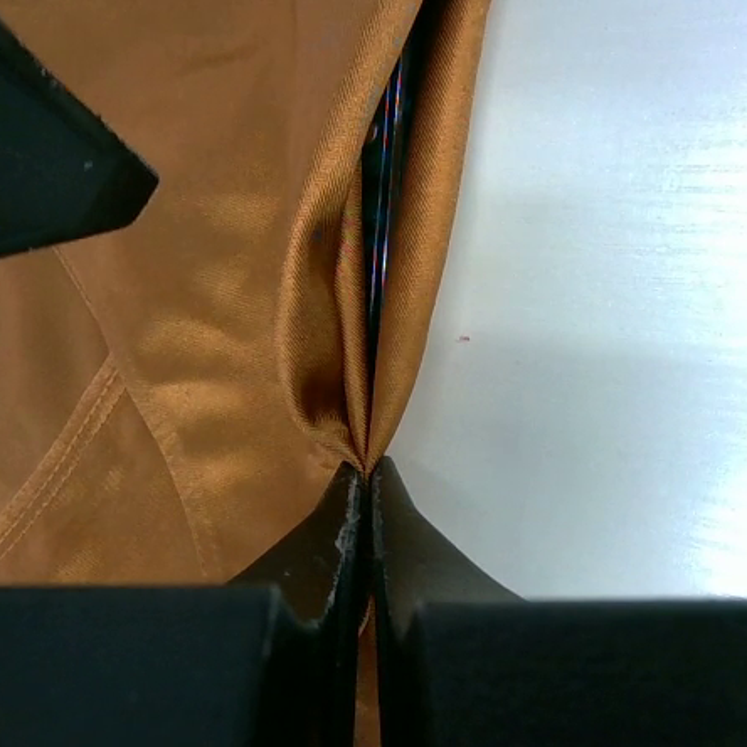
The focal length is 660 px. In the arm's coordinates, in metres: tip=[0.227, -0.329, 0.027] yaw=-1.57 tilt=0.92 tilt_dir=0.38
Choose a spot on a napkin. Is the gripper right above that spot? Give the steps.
Napkin: pixel (227, 286)
Spot straight below the gripper: (392, 462)
Error right in the image ≈ -0.046 m
Error up in the image ≈ 0.045 m
Image right, in the arm's axes = (cos(yaw), sin(yaw)) = (cos(-1.57), sin(-1.57)) = (0.001, -1.000)
Image up, in the arm's axes = (-sin(yaw), cos(yaw)) = (1.000, 0.001)
Move = error right * image right + error up * image up = -0.046 * (0.001, -1.000) + 0.045 * (1.000, 0.001) = (0.045, 0.046) m
New position = tip + move = (0.227, -0.329) + (0.045, 0.046) = (0.272, -0.283) m
Length of the move = sqrt(0.045^2 + 0.046^2) = 0.064 m
Lined up (within 0.02 m)? 0.064 >= 0.02, so no
